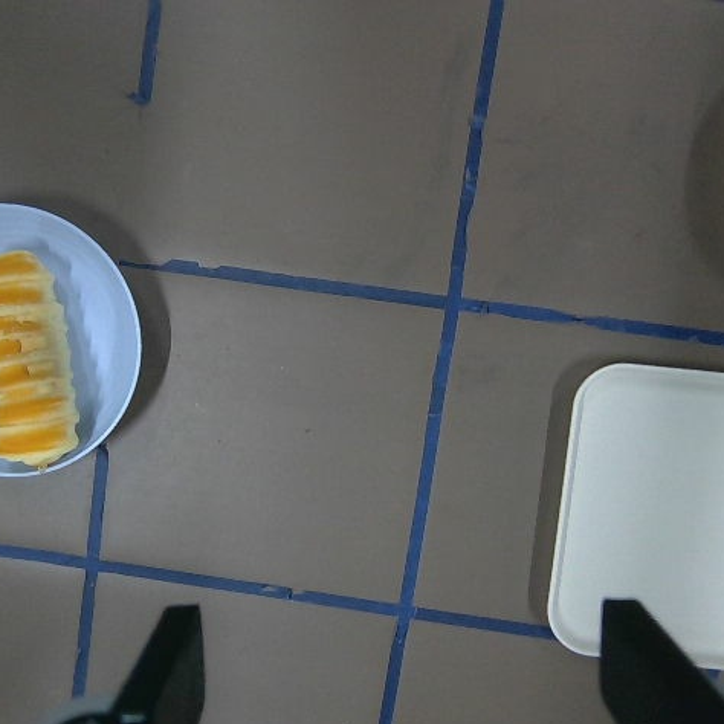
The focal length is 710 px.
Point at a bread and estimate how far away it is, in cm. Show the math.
Position in the image: (14, 313)
Endpoints: (1, 256), (44, 467)
Apparent size = √((44 − 1)² + (467 − 256)²) = 215 px
Real size ≈ 15.3 cm
Distance from the camera = focal length × real size / apparent size = 710 × 15.3 / 215 = 50.5 cm
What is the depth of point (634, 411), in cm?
51.9
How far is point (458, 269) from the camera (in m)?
0.519
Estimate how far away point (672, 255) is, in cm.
51.0
